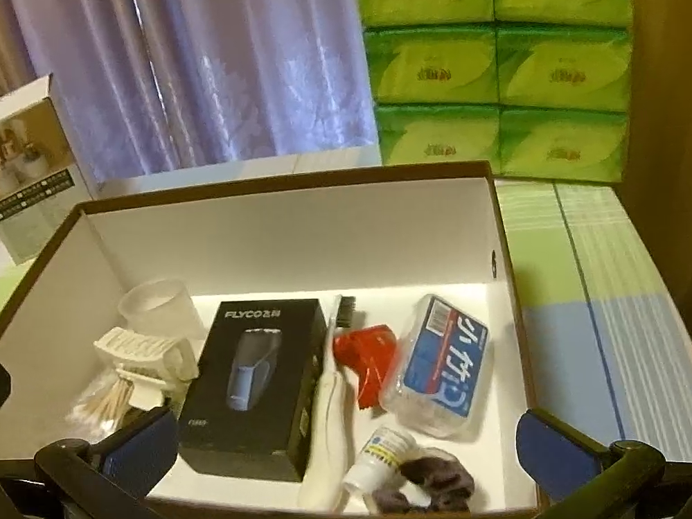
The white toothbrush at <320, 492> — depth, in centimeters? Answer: Close to 30.2 cm.
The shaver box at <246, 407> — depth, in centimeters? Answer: Close to 31.1 cm.
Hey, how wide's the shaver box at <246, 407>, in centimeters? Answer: Around 7.7 cm, I'd say.
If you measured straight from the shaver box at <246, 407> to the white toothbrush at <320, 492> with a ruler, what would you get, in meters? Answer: That's roughly 0.069 m.
